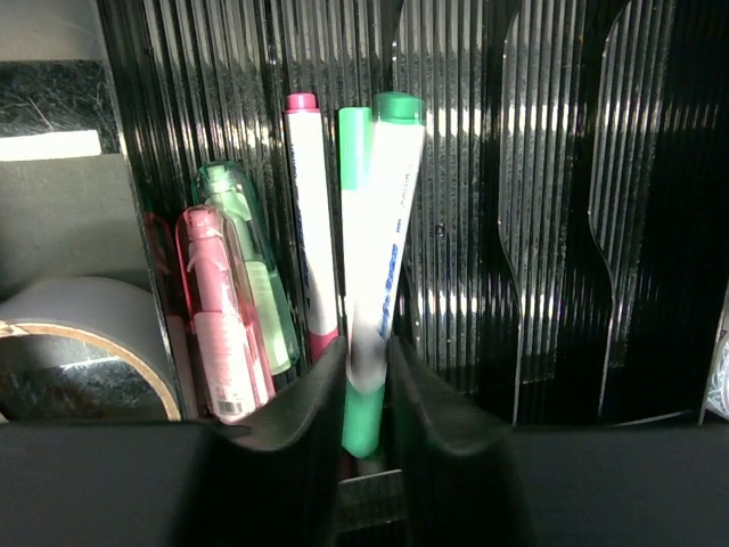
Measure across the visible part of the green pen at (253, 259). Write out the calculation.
Actual size: about 8.2 cm
Edge pixels: (210, 163), (297, 357)
Size in pixels = sqrt((297 - 210)^2 + (357 - 163)^2) = 213 px
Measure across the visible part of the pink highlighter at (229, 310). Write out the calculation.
Actual size: about 2.2 cm
Edge pixels: (191, 319), (253, 305)
Size in pixels = sqrt((253 - 191)^2 + (319 - 305)^2) = 64 px
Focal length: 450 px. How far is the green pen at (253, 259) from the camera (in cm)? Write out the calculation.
Distance from the camera = focal length * actual size / size in pixels = 450 * 8.2 / 213 = 17.3 cm
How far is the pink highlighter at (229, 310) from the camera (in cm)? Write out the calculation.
Distance from the camera = focal length * actual size / size in pixels = 450 * 2.2 / 64 = 15.5 cm
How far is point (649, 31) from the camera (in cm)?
18.1
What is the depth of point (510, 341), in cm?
21.6
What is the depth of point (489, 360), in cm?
21.7
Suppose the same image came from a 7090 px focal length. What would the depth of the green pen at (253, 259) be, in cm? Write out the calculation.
Distance from the camera = focal length * actual size / size in pixels = 7090 * 8.2 / 213 = 272.9 cm
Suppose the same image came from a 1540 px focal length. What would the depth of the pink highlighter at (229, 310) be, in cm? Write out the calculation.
Distance from the camera = focal length * actual size / size in pixels = 1540 * 2.2 / 64 = 52.9 cm
